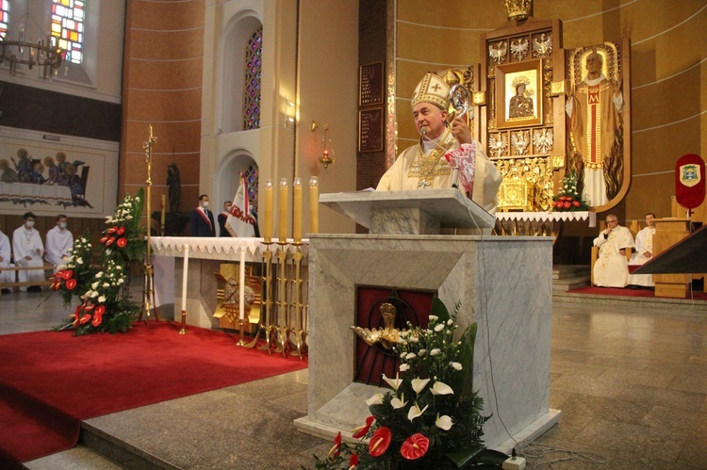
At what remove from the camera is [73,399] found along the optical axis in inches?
132

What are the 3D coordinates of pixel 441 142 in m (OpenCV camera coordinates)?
(0.49, -0.52, 3.17)

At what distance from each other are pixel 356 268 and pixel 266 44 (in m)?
9.32

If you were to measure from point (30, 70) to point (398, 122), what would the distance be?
8.04 m

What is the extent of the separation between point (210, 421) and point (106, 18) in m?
13.7

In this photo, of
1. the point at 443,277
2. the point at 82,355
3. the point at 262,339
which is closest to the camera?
the point at 443,277

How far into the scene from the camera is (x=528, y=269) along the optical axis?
2.73 m

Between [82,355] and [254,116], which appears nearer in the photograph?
[82,355]

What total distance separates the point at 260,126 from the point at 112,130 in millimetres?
5028

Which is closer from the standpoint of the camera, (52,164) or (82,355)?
(82,355)

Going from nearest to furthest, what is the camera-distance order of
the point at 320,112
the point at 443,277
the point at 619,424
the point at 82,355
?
the point at 443,277, the point at 619,424, the point at 82,355, the point at 320,112

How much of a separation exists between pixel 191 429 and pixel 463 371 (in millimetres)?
1462

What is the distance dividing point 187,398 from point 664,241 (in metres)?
7.62

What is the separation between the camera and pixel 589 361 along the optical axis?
4418 millimetres

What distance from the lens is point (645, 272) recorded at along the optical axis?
4.72ft

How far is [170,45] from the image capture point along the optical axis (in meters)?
14.3

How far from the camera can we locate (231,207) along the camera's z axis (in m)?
6.39

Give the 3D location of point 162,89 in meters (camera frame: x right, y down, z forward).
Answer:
(-4.79, -3.64, 14.23)

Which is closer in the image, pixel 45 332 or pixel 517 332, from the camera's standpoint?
pixel 517 332

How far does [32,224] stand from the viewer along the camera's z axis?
38.1ft

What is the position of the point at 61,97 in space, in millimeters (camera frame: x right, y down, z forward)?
(-6685, -3153, 13008)

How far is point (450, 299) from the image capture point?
2.32 meters

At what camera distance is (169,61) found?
46.8 ft
